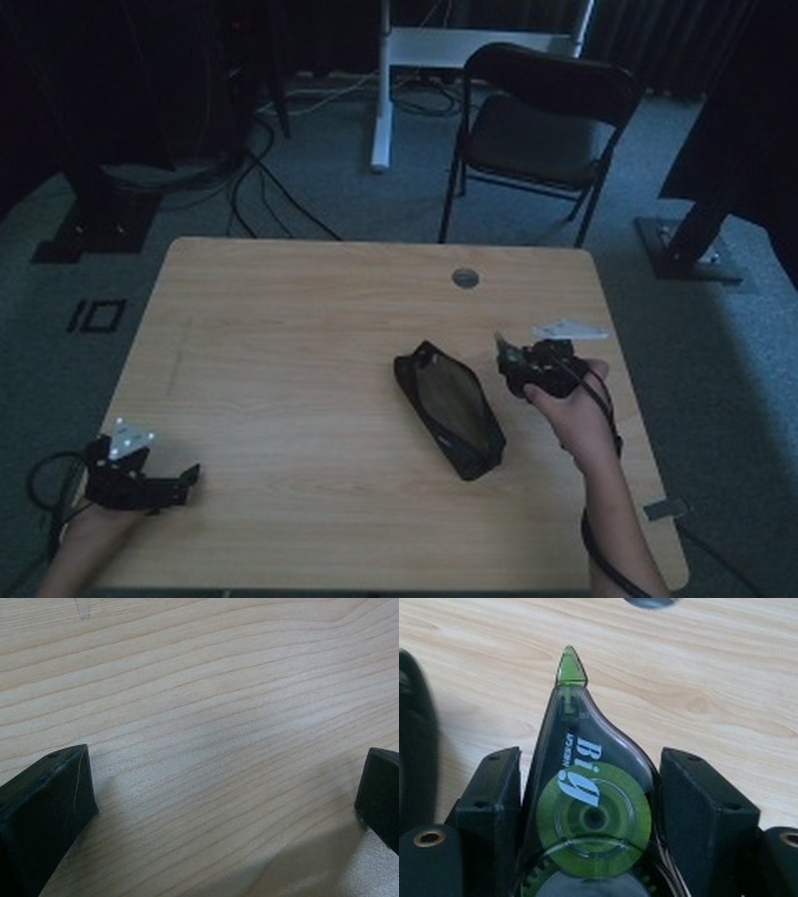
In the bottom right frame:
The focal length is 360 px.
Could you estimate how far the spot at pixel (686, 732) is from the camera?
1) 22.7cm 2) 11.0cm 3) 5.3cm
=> 1
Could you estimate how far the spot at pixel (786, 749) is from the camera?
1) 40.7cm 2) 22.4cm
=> 2
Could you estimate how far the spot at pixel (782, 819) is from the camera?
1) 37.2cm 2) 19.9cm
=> 2
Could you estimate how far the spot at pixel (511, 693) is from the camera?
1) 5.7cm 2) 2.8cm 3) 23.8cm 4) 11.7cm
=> 3
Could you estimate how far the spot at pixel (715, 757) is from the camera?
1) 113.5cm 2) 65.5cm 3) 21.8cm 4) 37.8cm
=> 3
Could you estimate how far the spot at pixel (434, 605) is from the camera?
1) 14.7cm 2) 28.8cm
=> 2
